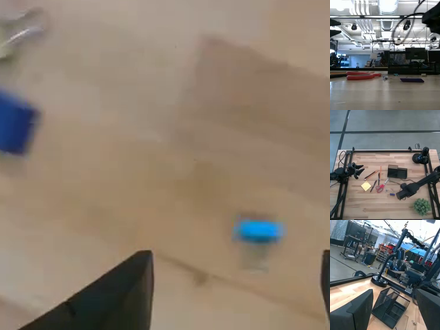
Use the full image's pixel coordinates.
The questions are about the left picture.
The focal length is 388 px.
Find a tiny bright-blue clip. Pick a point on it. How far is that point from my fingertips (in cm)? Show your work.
Where the fingertips would meet: pixel (249, 269), depth ~ 10.9 cm
Tiny bright-blue clip: pixel (259, 231), depth ~ 14.4 cm
Ahead = object depth - fingertip depth = 14.4 - 10.9 = 3.5 cm
Right of the fingertips ~ 0.7 cm
Down from the fingertips ~ -0.8 cm
Straight-line distance = sqrt(ahead**2 + right**2 + down**2) = sqrt(3.5**2 + 0.7**2 + (-0.8)**2) = 3.7 cm
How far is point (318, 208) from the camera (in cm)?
14.1
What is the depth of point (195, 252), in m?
0.150
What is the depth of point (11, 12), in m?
0.127
